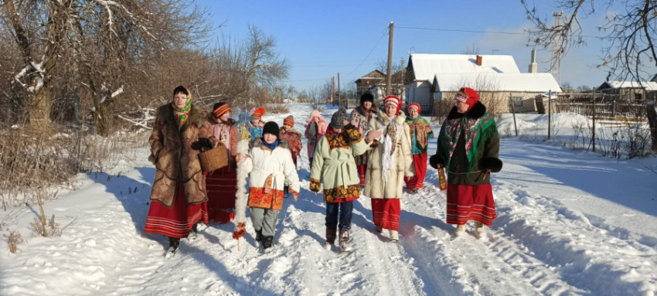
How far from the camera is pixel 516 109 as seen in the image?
36812mm

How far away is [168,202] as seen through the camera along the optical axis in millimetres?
4719

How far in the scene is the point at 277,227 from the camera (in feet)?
18.9

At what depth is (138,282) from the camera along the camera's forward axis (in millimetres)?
4043

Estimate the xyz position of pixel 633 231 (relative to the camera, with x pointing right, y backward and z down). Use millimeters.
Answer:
(3376, -4457, 924)

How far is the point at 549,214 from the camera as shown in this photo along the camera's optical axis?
539cm

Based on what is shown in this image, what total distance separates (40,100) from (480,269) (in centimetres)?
1147

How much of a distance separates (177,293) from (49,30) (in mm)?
9345

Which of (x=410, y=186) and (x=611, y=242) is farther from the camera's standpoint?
(x=410, y=186)

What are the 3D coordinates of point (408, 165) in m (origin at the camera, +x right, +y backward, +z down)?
(1.03, -5.18, 0.22)

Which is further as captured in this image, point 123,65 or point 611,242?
point 123,65

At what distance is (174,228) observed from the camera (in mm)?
4789

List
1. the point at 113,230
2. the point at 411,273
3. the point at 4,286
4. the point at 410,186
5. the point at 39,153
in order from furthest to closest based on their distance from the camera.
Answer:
the point at 410,186 > the point at 39,153 > the point at 113,230 > the point at 411,273 > the point at 4,286

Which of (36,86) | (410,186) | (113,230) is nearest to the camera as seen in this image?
(113,230)

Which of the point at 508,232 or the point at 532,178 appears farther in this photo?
the point at 532,178

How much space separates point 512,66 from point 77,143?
46679mm

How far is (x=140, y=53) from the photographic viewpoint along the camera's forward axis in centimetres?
1228

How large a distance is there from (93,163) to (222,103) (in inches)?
165

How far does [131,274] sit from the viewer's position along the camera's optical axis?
13.8 ft

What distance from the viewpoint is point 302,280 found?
12.6ft

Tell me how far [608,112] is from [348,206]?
16.3 m

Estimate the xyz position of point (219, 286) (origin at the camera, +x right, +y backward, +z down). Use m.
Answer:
(-1.06, -3.90, 1.34)

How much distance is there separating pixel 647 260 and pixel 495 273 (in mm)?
1308
